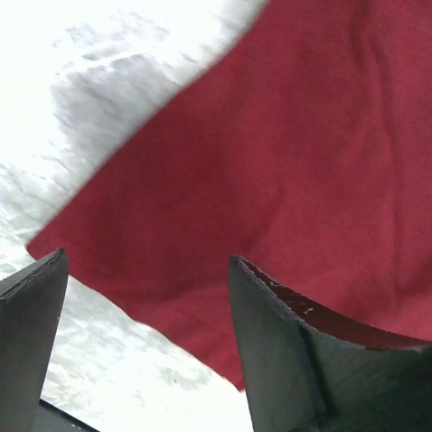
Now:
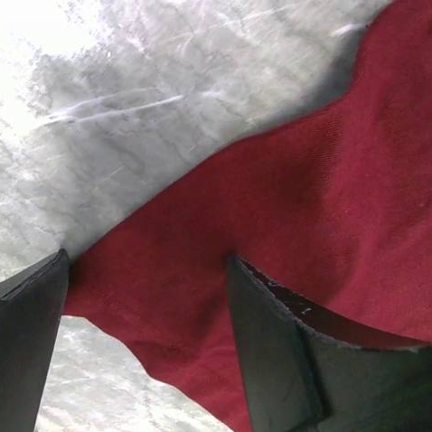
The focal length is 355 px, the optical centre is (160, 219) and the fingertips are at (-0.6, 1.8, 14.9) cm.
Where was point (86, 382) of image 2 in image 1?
[78, 332]
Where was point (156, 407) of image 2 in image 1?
[144, 353]
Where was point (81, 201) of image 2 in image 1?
[67, 147]
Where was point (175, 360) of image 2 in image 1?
[153, 303]
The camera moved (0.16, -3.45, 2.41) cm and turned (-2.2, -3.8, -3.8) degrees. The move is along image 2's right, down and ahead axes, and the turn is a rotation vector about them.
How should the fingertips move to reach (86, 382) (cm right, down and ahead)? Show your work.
In image 1: (78, 332)
Lens distortion: small
With the camera's turn undone = (78, 332) rotated by (2.2, 3.8, 3.8) degrees = (97, 311)
Parallax in y = 311 - 382 = -71 px
Pixels from centre = 311 - 219 = 92 px
Depth = (focal length * move down - pixels from centre * move ahead) / parallax = (355 * (-3.45) - 92 * 2.41) / (-71) = (-1224.75 - 221.72) / (-71) = -1446.47 / (-71) = 20.4 cm
Right of the camera = (x - centre x) * depth / focal length = (86 - 160) * 20.4 / 355 = -4.3 cm
Down from the camera = (y - centre y) * depth / focal length = (382 - 219) * 20.4 / 355 = 9.4 cm
From the fingertips = (right, down, depth) - fingertips = (-4.3, 9.4, 20.4) - (-0.6, 1.8, 14.9) = (-3.7, 7.6, 5.5) cm
Between the fingers? no
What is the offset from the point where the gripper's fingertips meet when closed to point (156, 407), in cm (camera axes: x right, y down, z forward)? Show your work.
In image 1: (144, 353)
Lens distortion: small
With the camera's turn undone = (144, 353) rotated by (2.2, 3.8, 3.8) degrees = (159, 337)
Parallax in y = 337 - 407 = -70 px
Pixels from centre = 337 - 219 = 118 px
Depth = (focal length * move down - pixels from centre * move ahead) / parallax = (355 * (-3.45) - 118 * 2.41) / (-70) = (-1224.75 - 284.38) / (-70) = -1509.13 / (-70) = 21.6 cm
Right of the camera = (x - centre x) * depth / focal length = (156 - 160) * 21.6 / 355 = -0.2 cm
Down from the camera = (y - centre y) * depth / focal length = (407 - 219) * 21.6 / 355 = 11.4 cm
From the fingertips = (right, down, depth) - fingertips = (-0.2, 11.4, 21.6) - (-0.6, 1.8, 14.9) = (0.4, 9.6, 6.7) cm
Between the fingers? no
